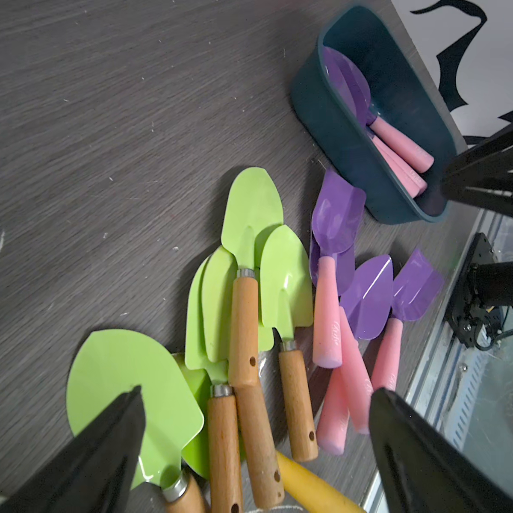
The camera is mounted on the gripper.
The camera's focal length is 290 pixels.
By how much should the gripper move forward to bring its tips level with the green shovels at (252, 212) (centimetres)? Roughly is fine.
20 centimetres
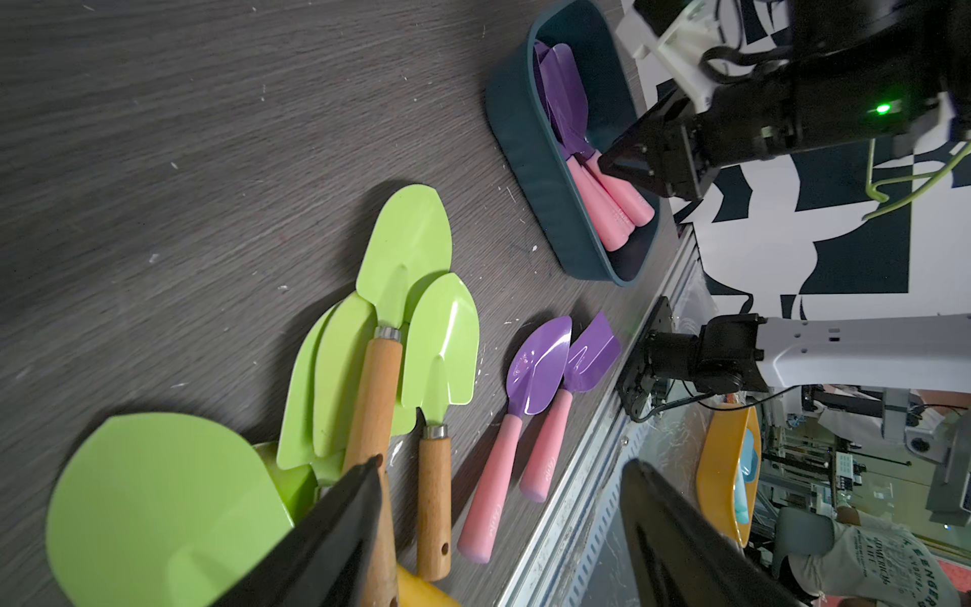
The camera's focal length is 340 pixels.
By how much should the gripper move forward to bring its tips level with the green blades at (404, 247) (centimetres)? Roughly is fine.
16 centimetres
